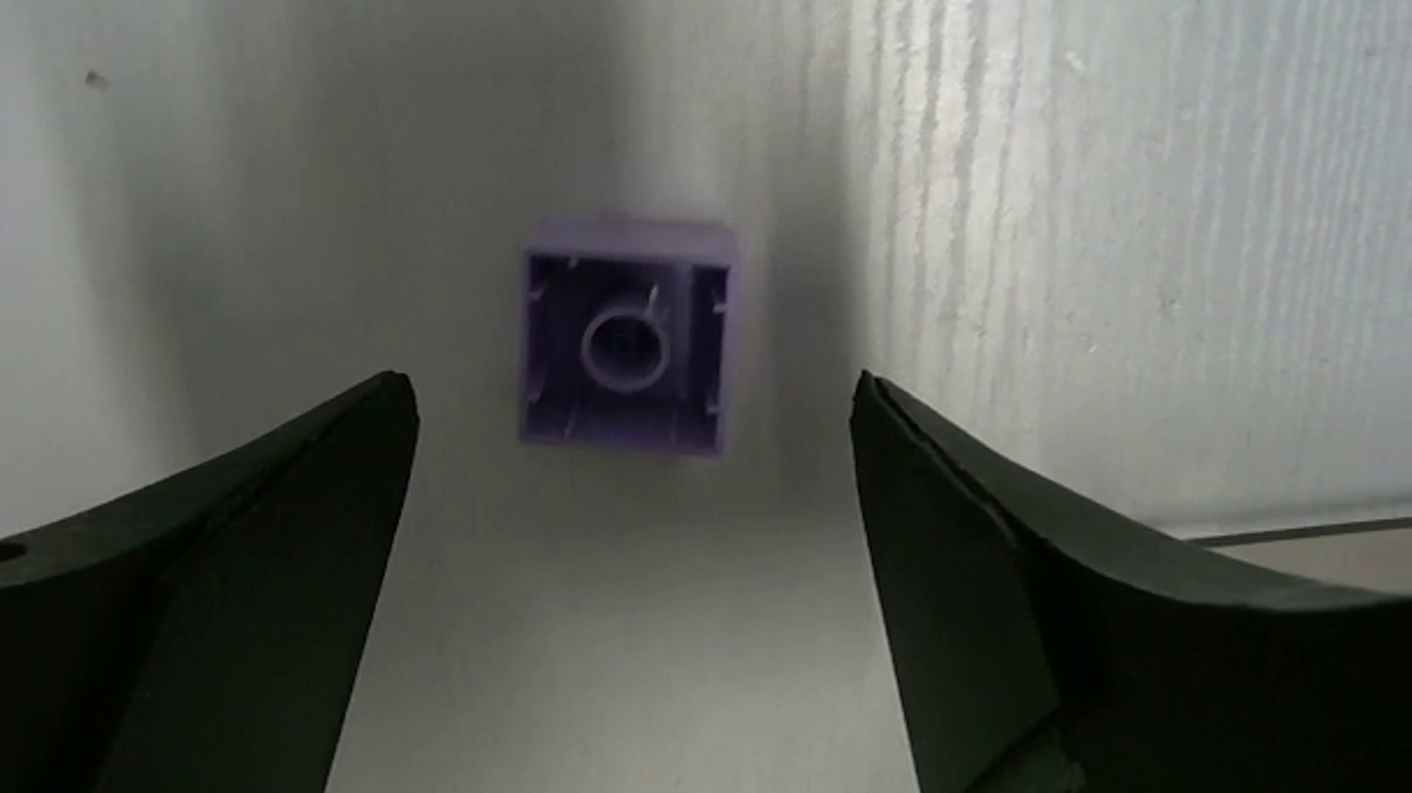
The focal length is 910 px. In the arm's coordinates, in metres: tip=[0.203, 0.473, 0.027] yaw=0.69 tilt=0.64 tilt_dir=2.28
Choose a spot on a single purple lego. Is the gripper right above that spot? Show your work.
Single purple lego: at (629, 337)
Going straight down, the gripper lands at: (632, 395)
Offset right in the image ≈ 0.000 m
Offset up in the image ≈ 0.013 m
Image right, in the arm's axes = (cos(yaw), sin(yaw)) = (cos(0.69), sin(0.69)) = (0.771, 0.637)
Image up, in the arm's axes = (-sin(yaw), cos(yaw)) = (-0.637, 0.771)
Move = offset right * image right + offset up * image up = 0.000 * (0.771, 0.637) + 0.013 * (-0.637, 0.771) = (-0.008, 0.010) m
New position = tip + move = (0.203, 0.473) + (-0.008, 0.010) = (0.195, 0.483) m
Distance to move = sqrt((-0.008)^2 + 0.010^2) = 0.013 m
Lined up (within 0.02 m)? 0.013 < 0.02, so yes
